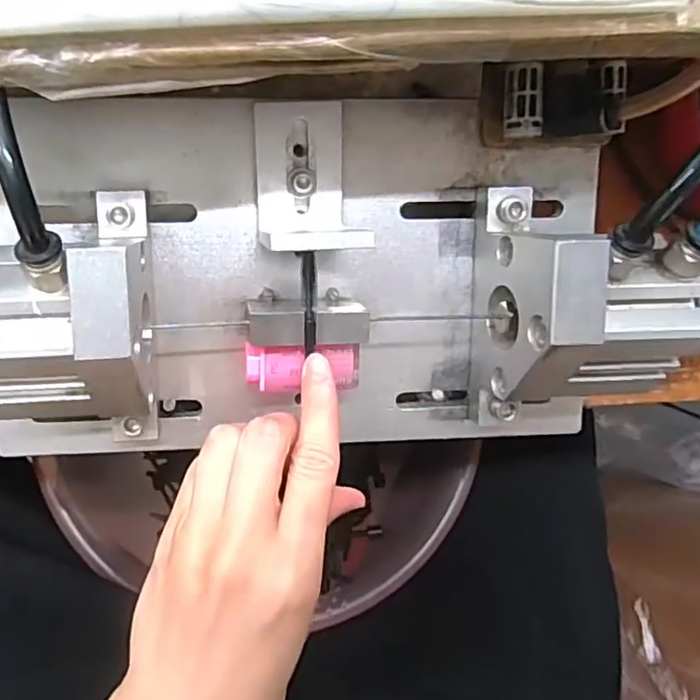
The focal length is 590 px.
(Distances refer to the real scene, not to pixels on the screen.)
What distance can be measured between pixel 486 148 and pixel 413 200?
1.55 inches

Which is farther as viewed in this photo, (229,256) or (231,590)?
(229,256)

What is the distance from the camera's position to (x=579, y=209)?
28.6 cm

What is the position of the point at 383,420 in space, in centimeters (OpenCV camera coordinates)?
(1.4, 3.2, 28.8)

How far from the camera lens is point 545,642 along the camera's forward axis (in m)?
0.467

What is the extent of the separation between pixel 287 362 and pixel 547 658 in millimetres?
337

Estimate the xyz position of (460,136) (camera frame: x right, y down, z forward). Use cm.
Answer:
(4.8, -9.6, 26.4)

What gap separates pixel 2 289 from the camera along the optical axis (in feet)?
0.622

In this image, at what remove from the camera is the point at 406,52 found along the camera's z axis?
17.9cm

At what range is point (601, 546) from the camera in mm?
498

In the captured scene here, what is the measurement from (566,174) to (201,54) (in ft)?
0.596

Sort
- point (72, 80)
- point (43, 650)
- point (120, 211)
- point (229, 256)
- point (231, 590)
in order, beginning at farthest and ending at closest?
point (43, 650), point (229, 256), point (120, 211), point (231, 590), point (72, 80)

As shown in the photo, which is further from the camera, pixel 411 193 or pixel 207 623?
pixel 411 193

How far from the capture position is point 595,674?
1.549ft

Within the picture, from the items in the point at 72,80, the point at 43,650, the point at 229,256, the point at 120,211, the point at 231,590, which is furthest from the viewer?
the point at 43,650

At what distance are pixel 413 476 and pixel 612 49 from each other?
15.81 inches

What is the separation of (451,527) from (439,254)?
0.270 meters

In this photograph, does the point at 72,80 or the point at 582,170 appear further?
the point at 582,170

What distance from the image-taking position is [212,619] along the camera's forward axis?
0.199 meters

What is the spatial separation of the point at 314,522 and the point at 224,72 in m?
0.155

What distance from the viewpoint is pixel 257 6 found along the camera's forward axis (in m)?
0.158

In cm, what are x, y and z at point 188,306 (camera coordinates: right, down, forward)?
(-7.3, -2.0, 25.7)

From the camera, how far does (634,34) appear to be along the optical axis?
0.188 meters
